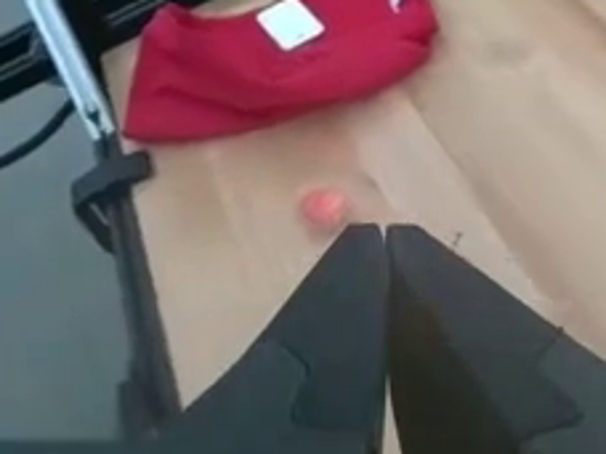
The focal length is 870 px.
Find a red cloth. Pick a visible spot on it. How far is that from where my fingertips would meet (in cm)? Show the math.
Where the fingertips would meet: pixel (395, 250), depth: about 10.9 cm
Red cloth: pixel (221, 83), depth: about 58.4 cm
Forward = object depth - fingertip depth = 58.4 - 10.9 = 47.5 cm
Right of the fingertips: about -7.1 cm
Down from the fingertips: about -3.2 cm
Total distance = sqrt(forward^2 + right^2 + down^2) = sqrt(47.5^2 + (-7.1)^2 + (-3.2)^2) = 48.1 cm
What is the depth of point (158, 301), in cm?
52.1
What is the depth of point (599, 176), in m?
0.480
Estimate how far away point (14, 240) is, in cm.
186.4
